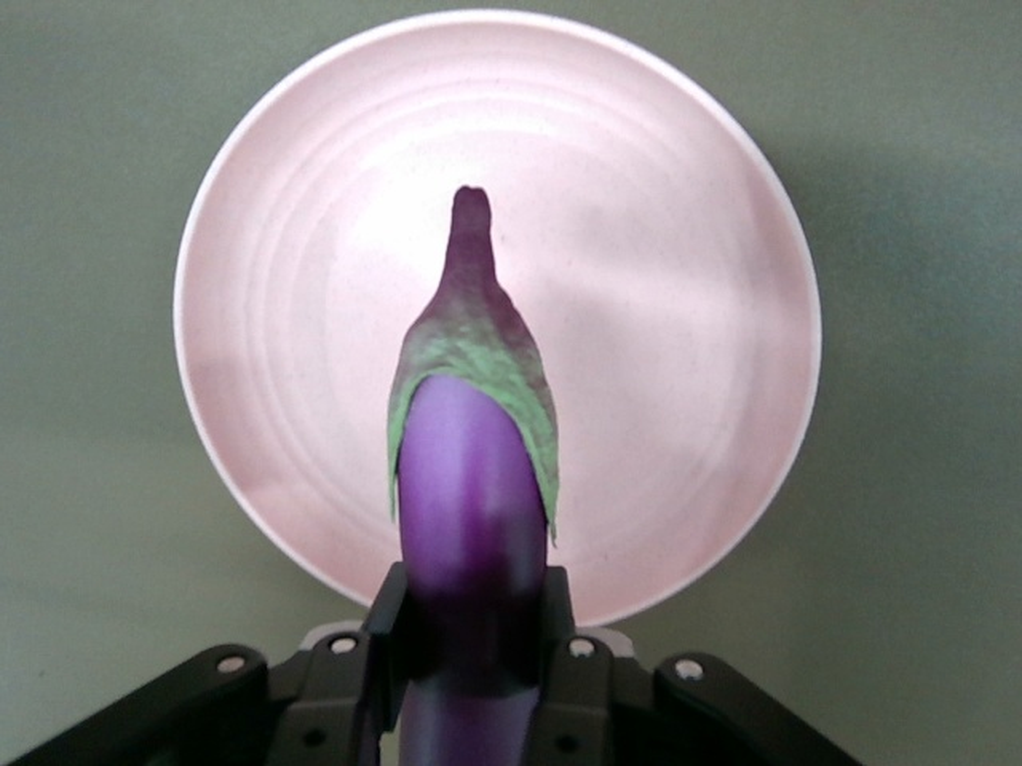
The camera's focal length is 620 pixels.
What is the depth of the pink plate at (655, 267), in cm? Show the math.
Real size ≈ 19.4 cm
Edge pixels: (176, 284), (820, 340)
Apparent size = √((820 - 176)² + (340 - 284)²) = 646 px
Depth = focal length × real size / apparent size = 620 × 19.4 / 646 = 18.6 cm
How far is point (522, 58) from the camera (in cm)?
17.3
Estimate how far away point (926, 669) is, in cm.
24.0
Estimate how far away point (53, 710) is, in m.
0.296
